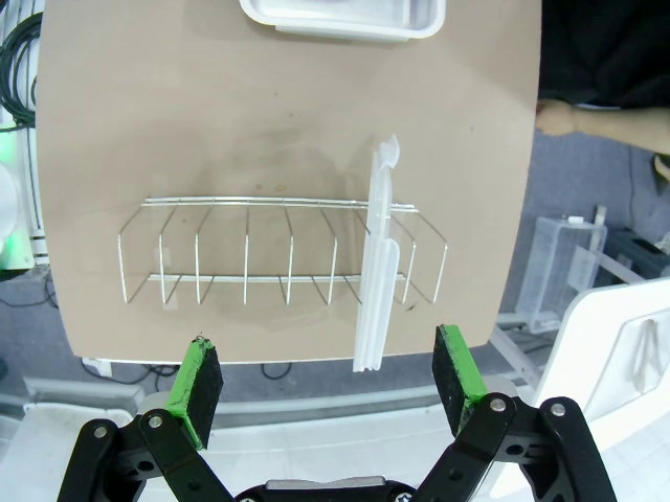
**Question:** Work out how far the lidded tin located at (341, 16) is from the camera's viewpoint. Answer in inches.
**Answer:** ~13.5 in

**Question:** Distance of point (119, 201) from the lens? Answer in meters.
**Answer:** ~0.369 m

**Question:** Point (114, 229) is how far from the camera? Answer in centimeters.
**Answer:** ~37.8 cm

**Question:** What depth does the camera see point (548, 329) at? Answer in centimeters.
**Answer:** ~170.8 cm

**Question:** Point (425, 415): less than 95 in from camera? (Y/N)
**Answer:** Y

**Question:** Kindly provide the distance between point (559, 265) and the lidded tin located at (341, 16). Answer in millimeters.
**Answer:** ~1676 mm

